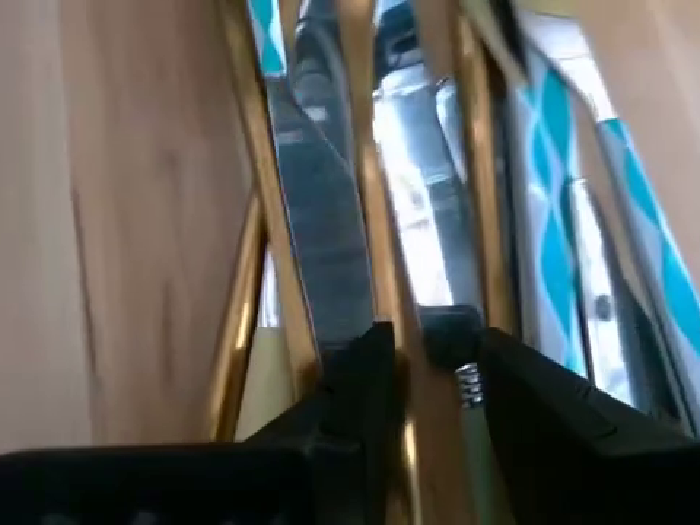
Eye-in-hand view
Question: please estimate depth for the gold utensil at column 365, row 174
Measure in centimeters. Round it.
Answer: 12 cm or so.

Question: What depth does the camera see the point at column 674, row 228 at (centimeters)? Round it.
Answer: Roughly 12 cm from the viewpoint.

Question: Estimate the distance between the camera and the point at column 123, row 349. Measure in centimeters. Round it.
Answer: The camera is 12 cm from the point at column 123, row 349.

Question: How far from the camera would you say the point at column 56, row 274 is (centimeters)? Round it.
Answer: Its depth is about 12 cm.

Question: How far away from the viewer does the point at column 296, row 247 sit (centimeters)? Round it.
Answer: It's 12 cm away.

